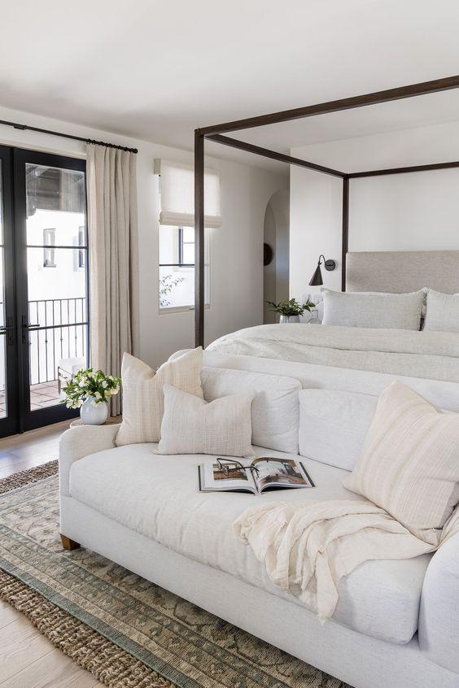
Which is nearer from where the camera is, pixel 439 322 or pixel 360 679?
pixel 360 679

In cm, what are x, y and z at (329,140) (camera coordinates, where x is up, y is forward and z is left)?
(189, 523, -93)

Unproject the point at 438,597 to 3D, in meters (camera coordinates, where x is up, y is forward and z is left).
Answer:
(-0.66, 1.47, -0.54)

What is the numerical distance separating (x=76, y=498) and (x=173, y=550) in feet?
2.10

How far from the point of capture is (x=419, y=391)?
238 cm

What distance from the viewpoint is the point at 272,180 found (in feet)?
22.3

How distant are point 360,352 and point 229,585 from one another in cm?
162

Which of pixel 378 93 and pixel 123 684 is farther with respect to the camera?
pixel 378 93

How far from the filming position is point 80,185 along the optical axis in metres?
4.76

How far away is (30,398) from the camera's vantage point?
454 cm

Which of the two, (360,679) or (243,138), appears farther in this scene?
(243,138)

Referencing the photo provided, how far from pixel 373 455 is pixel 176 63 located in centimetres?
246

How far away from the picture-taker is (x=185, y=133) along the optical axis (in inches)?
192

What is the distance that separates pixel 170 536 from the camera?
203cm

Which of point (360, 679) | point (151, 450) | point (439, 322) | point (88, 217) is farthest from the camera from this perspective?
point (88, 217)

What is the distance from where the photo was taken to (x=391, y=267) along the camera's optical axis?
479cm

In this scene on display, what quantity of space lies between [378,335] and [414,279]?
58.8 inches

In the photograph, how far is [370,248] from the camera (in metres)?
5.11

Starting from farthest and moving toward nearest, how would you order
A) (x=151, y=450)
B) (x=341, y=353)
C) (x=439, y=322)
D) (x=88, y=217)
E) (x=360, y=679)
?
(x=88, y=217) > (x=439, y=322) > (x=341, y=353) > (x=151, y=450) > (x=360, y=679)

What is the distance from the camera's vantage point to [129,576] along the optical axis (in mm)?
2383

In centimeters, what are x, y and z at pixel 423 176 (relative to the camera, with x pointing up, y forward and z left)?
(141, 473, -163)

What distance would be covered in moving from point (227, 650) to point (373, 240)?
396 cm

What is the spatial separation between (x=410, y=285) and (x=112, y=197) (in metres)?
2.61
